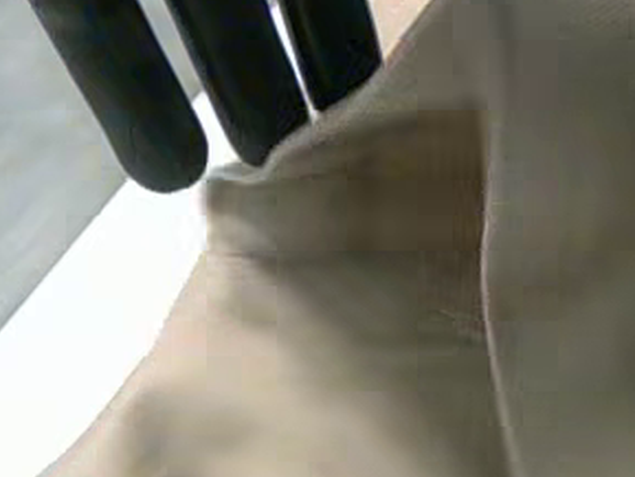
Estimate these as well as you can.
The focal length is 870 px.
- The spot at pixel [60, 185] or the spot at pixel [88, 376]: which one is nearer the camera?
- the spot at pixel [88, 376]
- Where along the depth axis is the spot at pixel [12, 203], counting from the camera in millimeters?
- about 631 millimeters
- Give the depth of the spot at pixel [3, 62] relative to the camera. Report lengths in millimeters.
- about 611 millimeters
